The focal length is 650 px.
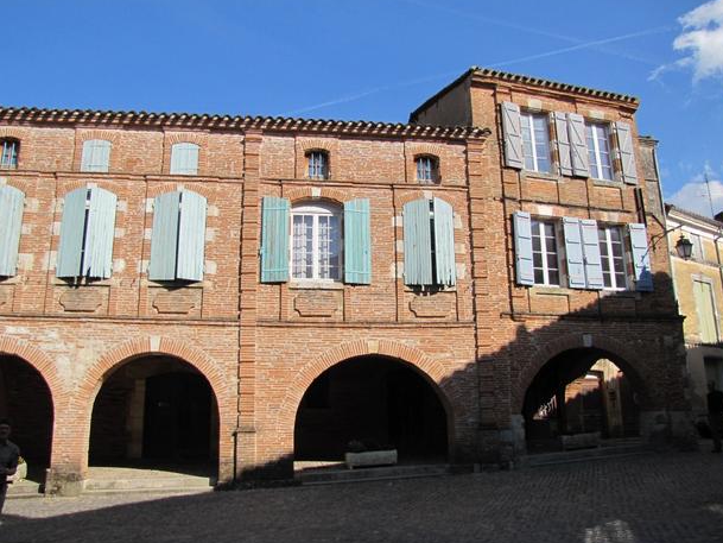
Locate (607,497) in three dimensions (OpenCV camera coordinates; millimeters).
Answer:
(3931, 3608, 10423)

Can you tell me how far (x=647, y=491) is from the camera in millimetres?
10675

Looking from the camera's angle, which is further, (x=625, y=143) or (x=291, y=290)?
(x=625, y=143)

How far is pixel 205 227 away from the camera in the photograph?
45.8 ft

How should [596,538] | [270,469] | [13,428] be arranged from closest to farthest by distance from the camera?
[596,538], [270,469], [13,428]

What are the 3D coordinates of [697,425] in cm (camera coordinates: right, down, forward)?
(911, 419, 1769)

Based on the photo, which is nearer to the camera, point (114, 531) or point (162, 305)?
point (114, 531)

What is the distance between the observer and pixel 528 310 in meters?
14.9

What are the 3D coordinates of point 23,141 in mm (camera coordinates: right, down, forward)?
(-7296, -2790, 14034)

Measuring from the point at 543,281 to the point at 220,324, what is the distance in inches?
295

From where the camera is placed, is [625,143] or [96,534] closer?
[96,534]

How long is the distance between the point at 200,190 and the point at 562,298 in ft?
28.2

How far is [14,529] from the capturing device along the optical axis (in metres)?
9.41

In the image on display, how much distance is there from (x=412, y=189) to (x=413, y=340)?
345 cm

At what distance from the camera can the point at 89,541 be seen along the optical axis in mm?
8613

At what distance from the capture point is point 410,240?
14474 millimetres

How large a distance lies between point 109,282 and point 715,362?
20.2m

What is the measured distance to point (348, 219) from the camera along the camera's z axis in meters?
14.3

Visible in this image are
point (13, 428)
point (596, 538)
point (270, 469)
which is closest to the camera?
point (596, 538)

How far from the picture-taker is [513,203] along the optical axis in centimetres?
1543

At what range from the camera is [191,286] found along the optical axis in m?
13.6

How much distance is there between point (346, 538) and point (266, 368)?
5.47 m

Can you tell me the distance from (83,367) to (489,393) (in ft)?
27.6
